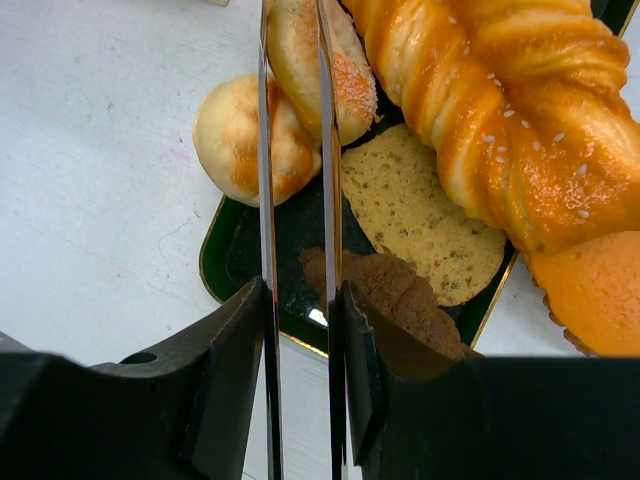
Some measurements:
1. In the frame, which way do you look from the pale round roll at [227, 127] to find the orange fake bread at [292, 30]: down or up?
Up
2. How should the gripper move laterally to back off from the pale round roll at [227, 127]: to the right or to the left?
Right
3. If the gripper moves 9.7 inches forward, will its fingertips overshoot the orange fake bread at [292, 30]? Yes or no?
Yes
